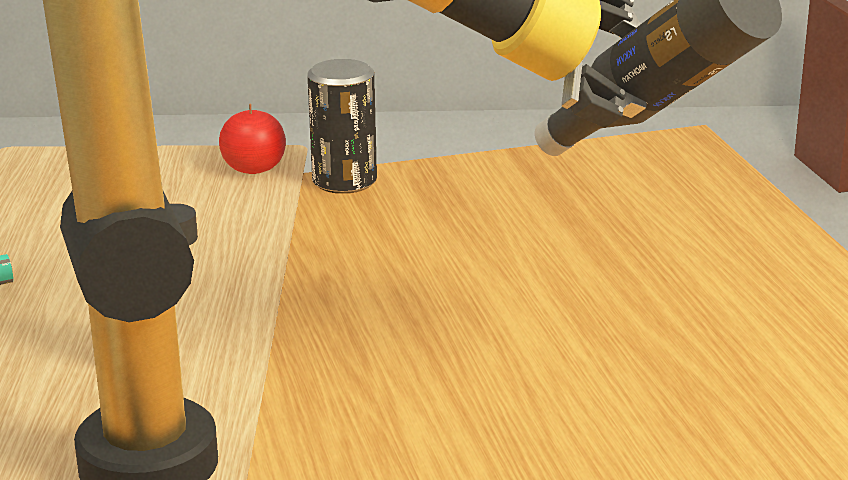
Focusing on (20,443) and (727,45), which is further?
(20,443)

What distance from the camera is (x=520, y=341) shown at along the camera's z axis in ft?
4.46

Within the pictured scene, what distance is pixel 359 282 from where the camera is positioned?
1.46m

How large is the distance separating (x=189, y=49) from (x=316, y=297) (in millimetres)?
2616

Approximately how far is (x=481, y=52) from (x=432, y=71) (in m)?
0.13

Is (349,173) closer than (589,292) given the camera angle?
No

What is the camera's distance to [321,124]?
1593 mm

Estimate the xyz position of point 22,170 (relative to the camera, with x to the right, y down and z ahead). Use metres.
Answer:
(-0.417, -0.072, 1.680)

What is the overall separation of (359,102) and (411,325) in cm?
29.1

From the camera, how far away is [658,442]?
1.22 metres

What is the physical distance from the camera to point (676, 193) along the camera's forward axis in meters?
1.62

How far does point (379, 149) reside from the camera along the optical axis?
3.82m

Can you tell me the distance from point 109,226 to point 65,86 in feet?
0.31

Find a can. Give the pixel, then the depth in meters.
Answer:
(342, 125), 1.586 meters

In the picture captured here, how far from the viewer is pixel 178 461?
1.15 m

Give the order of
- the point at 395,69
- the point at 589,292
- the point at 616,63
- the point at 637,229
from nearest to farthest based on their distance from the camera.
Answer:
1. the point at 616,63
2. the point at 589,292
3. the point at 637,229
4. the point at 395,69

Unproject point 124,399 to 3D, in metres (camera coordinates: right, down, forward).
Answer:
(-0.210, 0.112, 1.135)

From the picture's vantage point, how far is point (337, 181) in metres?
1.61
